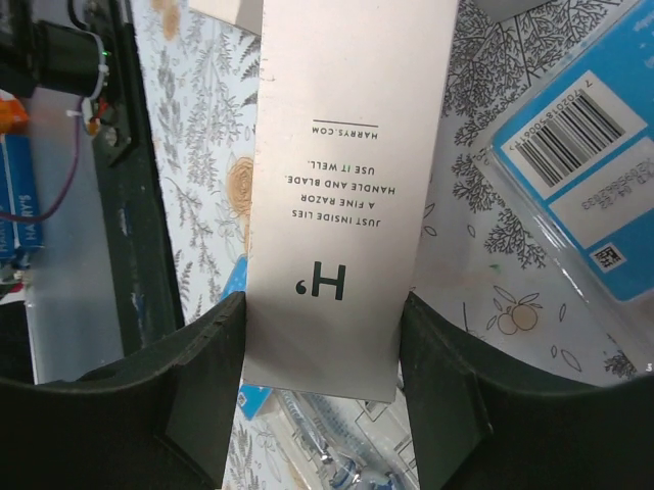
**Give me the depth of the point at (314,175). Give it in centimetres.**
12.4 centimetres.

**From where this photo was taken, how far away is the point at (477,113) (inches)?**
6.6 inches.

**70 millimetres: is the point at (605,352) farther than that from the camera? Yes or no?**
Yes.

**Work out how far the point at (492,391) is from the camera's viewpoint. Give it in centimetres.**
6.2 centimetres.

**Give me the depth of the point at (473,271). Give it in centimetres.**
17.3 centimetres.

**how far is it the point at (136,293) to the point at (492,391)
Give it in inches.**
16.1 inches.

